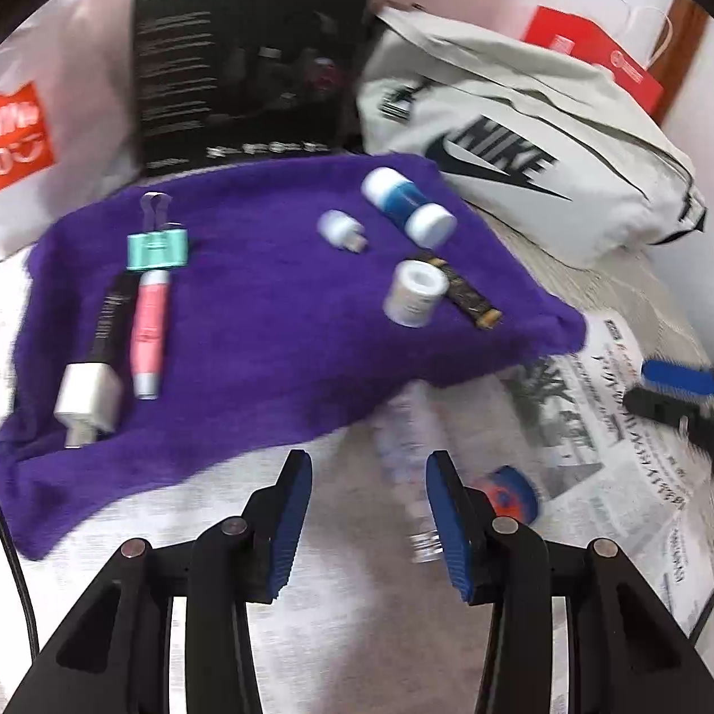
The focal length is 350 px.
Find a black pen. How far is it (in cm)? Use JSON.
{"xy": [112, 319], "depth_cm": 16.2}
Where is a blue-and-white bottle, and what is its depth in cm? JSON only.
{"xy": [409, 206], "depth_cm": 24.2}
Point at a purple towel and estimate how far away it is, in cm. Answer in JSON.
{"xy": [273, 341], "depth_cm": 19.0}
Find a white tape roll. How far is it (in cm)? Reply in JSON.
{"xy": [412, 293], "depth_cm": 19.4}
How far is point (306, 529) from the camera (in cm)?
14.8
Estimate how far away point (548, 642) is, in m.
0.041
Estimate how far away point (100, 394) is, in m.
0.127
